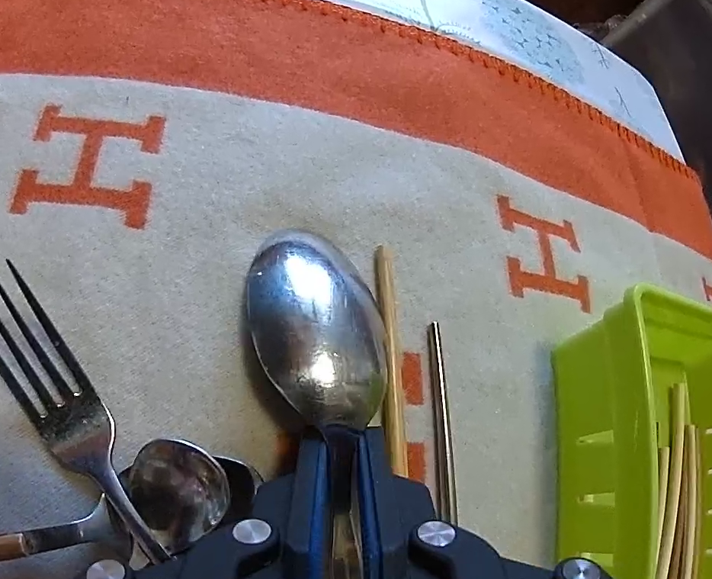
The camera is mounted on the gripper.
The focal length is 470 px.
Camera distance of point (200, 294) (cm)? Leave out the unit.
12.7
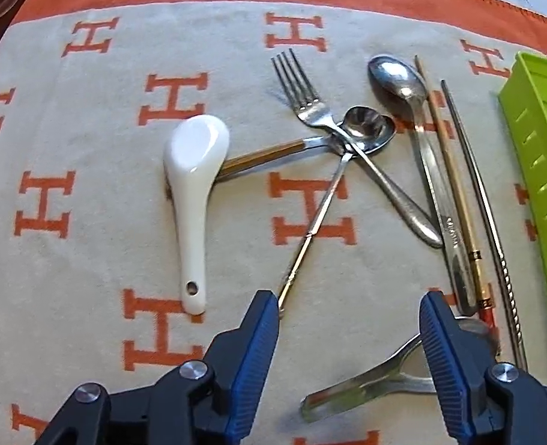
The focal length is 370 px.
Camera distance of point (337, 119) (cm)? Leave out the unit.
23.5
